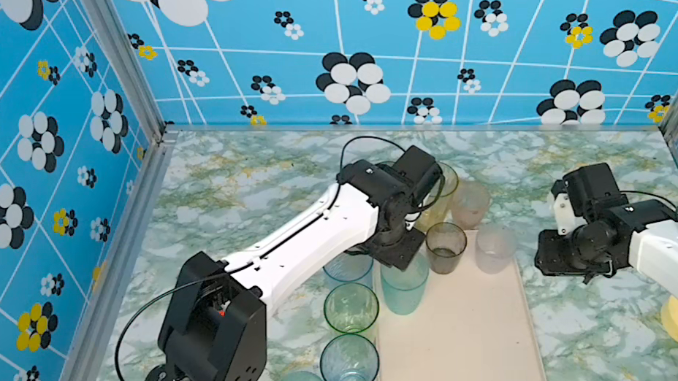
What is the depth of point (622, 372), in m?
0.879
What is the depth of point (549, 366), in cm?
88.4
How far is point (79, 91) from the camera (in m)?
1.003
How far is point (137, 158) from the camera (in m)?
1.216
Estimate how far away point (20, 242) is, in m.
0.824
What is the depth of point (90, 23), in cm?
100.8
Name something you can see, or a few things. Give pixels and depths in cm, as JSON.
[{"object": "blue glass", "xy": [348, 368], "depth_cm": 86.0}, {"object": "beige plastic tray", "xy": [454, 370], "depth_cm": 87.7}]
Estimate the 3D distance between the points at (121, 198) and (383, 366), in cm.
66.2
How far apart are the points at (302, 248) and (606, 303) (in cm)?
65.1
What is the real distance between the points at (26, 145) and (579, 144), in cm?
105.9
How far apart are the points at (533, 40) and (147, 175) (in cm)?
88.6
